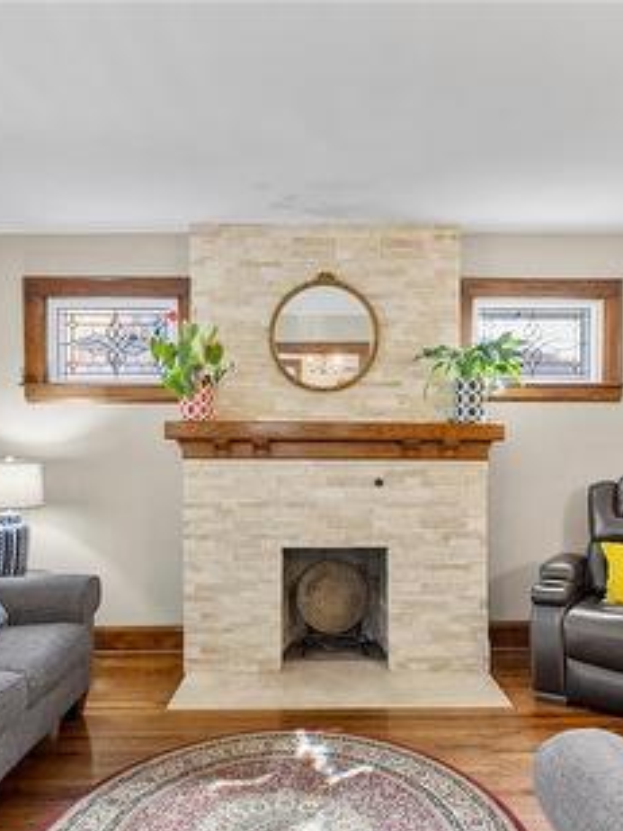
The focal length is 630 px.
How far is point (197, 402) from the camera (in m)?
3.572
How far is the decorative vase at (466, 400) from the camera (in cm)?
361.1
